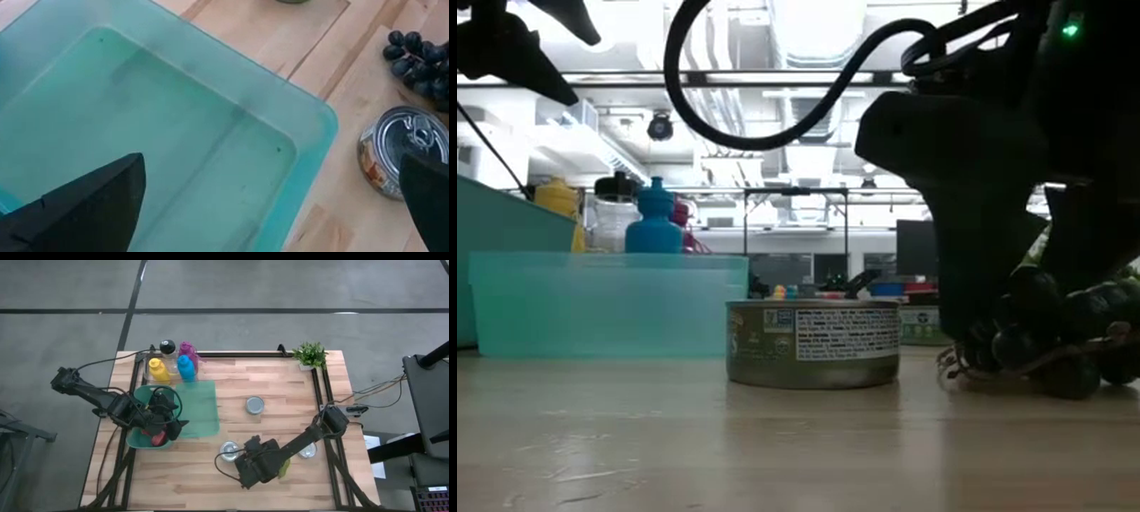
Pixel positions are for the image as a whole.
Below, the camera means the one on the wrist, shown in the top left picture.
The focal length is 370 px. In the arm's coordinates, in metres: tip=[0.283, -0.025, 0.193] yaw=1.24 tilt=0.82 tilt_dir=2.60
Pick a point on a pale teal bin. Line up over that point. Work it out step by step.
Pale teal bin: pixel (137, 122)
Going straight down, the gripper lands at: (200, 238)
Gap right in the picture ≈ -0.061 m
Gap up in the picture ≈ 0.097 m
Picture right, in the arm's axes = (cos(yaw), sin(yaw)) = (cos(1.24), sin(1.24)) = (0.325, 0.946)
Picture up, in the arm's axes = (-sin(yaw), cos(yaw)) = (-0.946, 0.325)
Move = gap right × picture right + gap up × picture up = -0.061 × (0.325, 0.946) + 0.097 × (-0.946, 0.325) = (-0.112, -0.026) m
Target = tip + move = (0.283, -0.025) + (-0.112, -0.026) = (0.171, -0.051) m
Length of the move = √((-0.112)² + (-0.026)²) = 0.115 m
Lined up before the move (within 0.02 m)? 0.115 ≥ 0.02, so no
